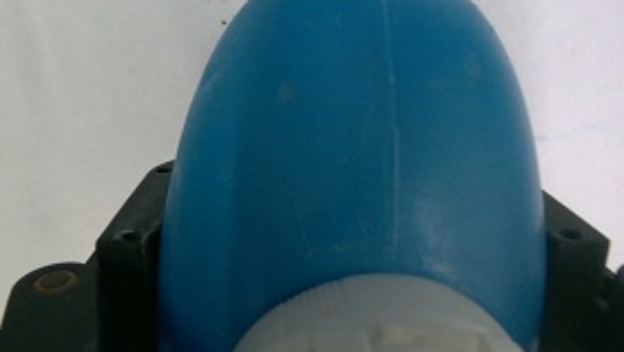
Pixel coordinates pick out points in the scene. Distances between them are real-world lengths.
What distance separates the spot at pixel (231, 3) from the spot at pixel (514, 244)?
18.2cm
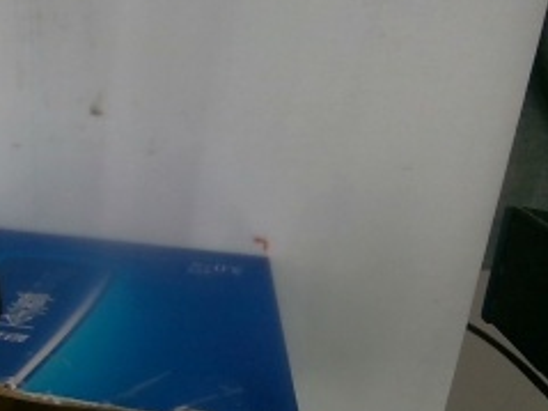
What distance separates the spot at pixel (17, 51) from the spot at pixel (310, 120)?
18.3cm
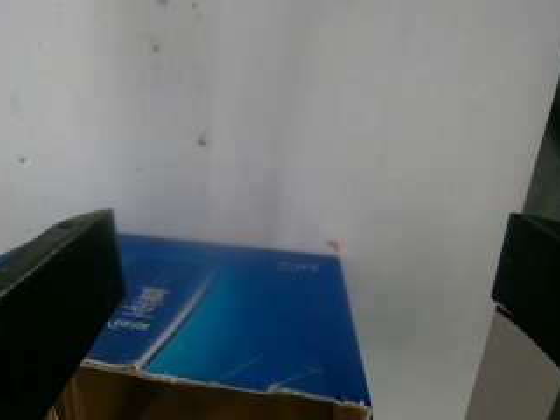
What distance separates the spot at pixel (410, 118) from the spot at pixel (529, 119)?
8.5cm
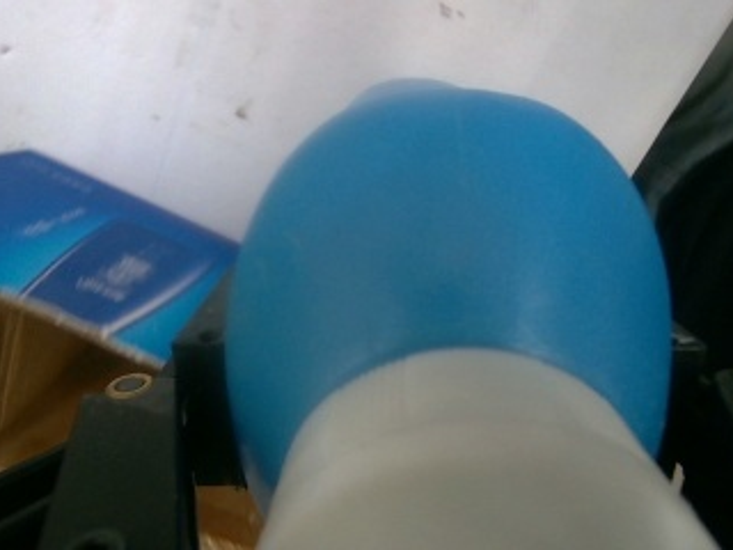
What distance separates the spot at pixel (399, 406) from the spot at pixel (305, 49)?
29.4cm
